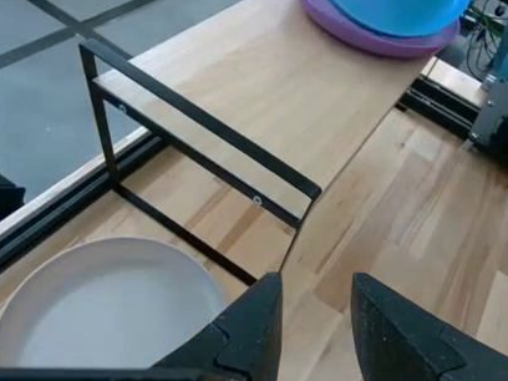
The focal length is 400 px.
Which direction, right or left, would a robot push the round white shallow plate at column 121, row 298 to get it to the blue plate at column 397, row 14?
right
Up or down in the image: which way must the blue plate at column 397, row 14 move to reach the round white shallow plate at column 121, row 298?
down
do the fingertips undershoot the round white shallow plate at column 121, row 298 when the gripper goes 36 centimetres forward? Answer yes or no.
no
